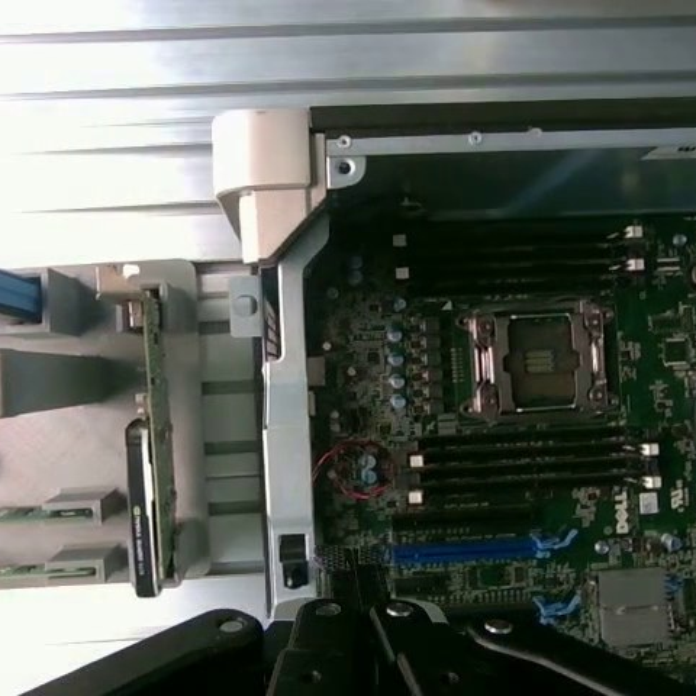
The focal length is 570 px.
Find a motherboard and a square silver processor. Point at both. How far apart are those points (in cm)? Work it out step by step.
Motherboard: at (508, 370), depth ≈ 36.2 cm
Square silver processor: at (537, 354), depth ≈ 36.3 cm
Gap across the image ≈ 2.2 cm
Depth gap = 36.3 − 36.2 = 0.1 cm
Distance = √(gap across the image² + depth gap²) = √(2.2² + 0.1²) = 2.2 cm
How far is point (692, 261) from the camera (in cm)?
37.0
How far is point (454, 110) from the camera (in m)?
0.217
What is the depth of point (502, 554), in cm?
35.7
